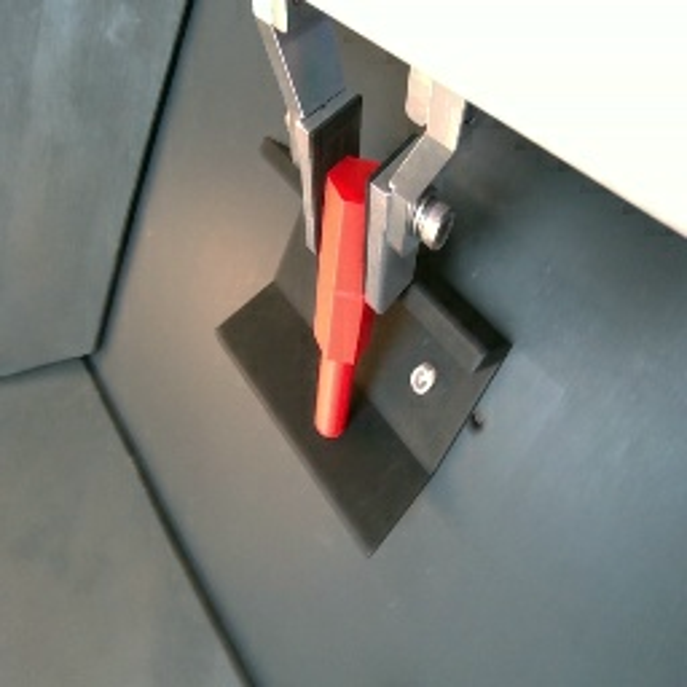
### The spot at (108, 342) or the spot at (291, 269): which one is nearer the camera?
The spot at (291, 269).

### Which is further off, the spot at (363, 334) or the spot at (234, 425)?
The spot at (234, 425).

### Is it the case that the spot at (301, 615) lies farther from the camera than the spot at (452, 535)? Return a boolean.
True

### Roughly how far is the spot at (452, 535) from the spot at (234, 425) in the actual scene?
~0.148 m.

